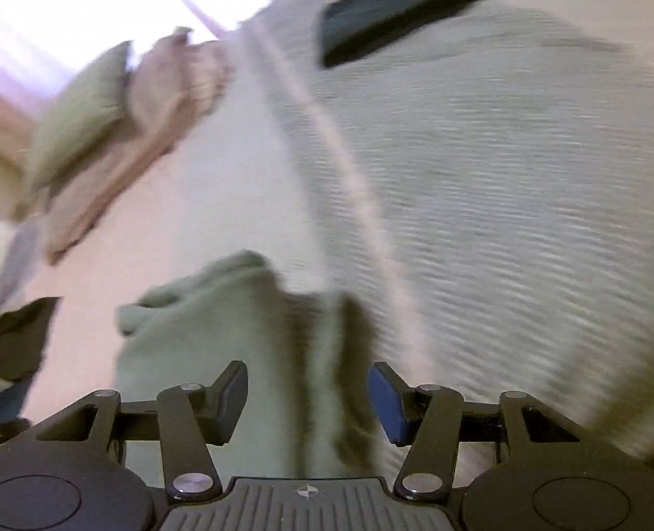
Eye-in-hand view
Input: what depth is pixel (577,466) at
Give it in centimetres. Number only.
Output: 5.2
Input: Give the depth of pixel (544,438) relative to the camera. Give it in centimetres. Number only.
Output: 6.9
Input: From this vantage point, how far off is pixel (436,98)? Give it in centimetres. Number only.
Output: 37.0
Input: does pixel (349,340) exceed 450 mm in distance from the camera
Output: nope
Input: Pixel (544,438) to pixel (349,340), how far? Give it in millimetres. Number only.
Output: 214
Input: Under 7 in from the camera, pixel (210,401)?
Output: yep
